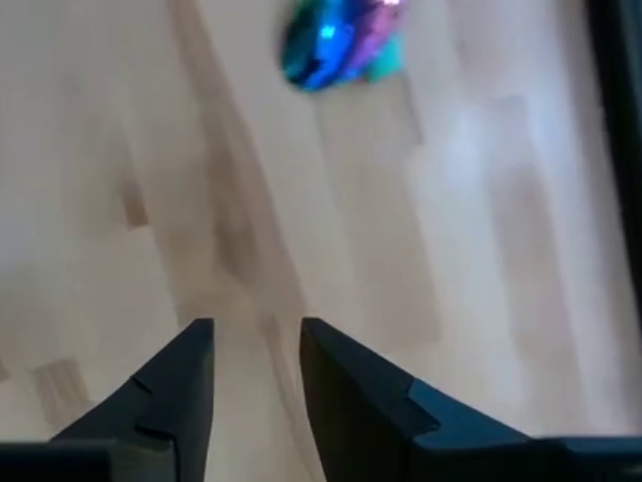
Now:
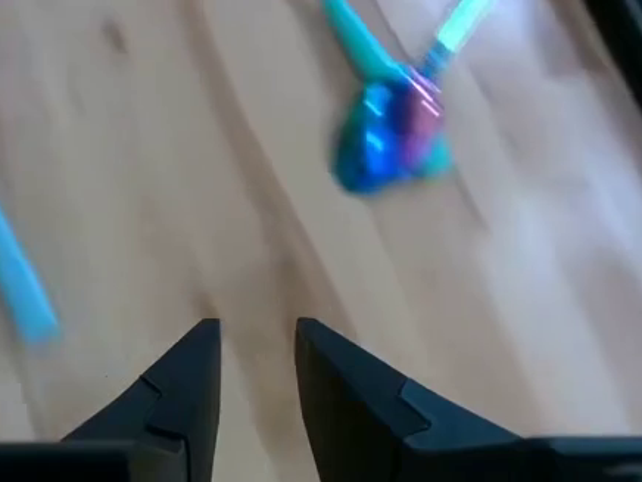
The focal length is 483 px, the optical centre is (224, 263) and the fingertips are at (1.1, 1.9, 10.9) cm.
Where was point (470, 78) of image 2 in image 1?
out of view
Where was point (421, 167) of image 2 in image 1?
[370, 68]
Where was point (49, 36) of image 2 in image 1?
out of view
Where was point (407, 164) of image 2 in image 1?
[356, 64]
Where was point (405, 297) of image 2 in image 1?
[336, 201]
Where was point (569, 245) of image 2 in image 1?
[494, 159]
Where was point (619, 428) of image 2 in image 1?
[504, 341]
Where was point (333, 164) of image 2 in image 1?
[280, 56]
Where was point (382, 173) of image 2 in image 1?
[331, 71]
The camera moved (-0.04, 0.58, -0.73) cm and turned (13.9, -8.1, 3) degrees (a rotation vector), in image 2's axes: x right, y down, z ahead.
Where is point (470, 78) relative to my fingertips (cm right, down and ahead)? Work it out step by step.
Same point in image 1: out of view, so can't triangulate
Depth by eye ≈ 26.3 cm
Right of the camera ≈ 13.6 cm
Down from the camera ≈ -10.2 cm
From the fingertips = (right, down, depth) - fingertips = (13.6, -10.2, 26.3) - (1.1, 1.9, 10.9) = (12.5, -12.1, 15.4) cm
Is that point where the fingertips would close? no
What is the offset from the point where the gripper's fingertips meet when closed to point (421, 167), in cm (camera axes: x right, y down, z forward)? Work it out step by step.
Same point in image 1: (370, 68)
Lens distortion: small, but there's too little parallax to triangulate reliably
Depth by eye ≈ 23.8 cm
Right of the camera = (x - centre x) * depth / focal length = (421 - 224) * 23.8 / 483 = 9.7 cm
Down from the camera = (y - centre y) * depth / focal length = (167 - 263) * 23.8 / 483 = -4.7 cm
From the fingertips = (right, down, depth) - fingertips = (9.7, -4.7, 23.8) - (1.1, 1.9, 10.9) = (8.6, -6.6, 12.9) cm
Is that point where the fingertips would close? no
